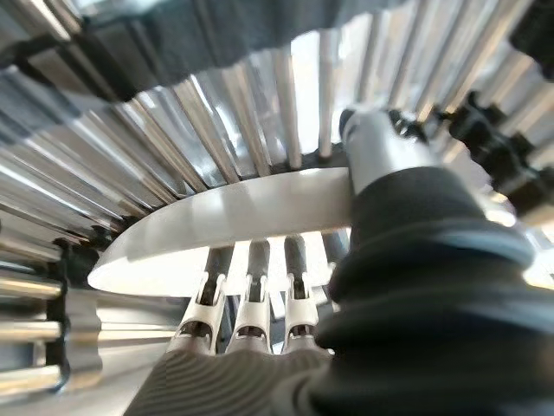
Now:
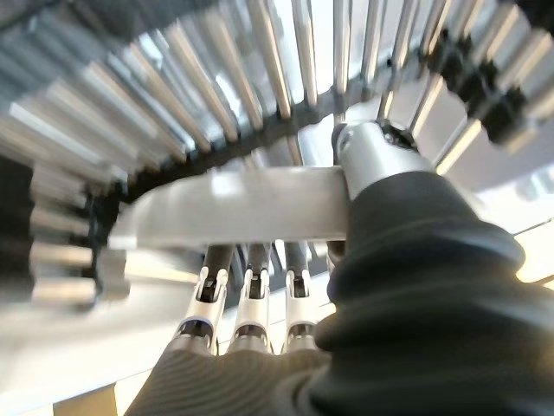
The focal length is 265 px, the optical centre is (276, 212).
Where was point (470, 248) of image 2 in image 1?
on the gripper
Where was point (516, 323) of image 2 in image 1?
on the gripper
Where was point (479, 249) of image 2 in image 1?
on the gripper
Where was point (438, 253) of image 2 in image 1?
on the gripper
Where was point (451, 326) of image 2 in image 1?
on the gripper
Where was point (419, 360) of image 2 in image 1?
on the gripper
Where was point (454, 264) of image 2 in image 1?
on the gripper
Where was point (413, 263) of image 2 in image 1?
on the gripper
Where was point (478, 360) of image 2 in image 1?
on the gripper
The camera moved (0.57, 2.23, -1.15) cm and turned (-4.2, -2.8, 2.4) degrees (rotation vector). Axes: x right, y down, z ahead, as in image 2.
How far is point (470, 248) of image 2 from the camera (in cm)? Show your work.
Match in image 1: it moves with the camera, so can't triangulate
Estimated depth ≈ 4.5 cm
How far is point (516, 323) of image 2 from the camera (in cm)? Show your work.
Match in image 1: it moves with the camera, so can't triangulate
Estimated depth ≈ 3.9 cm
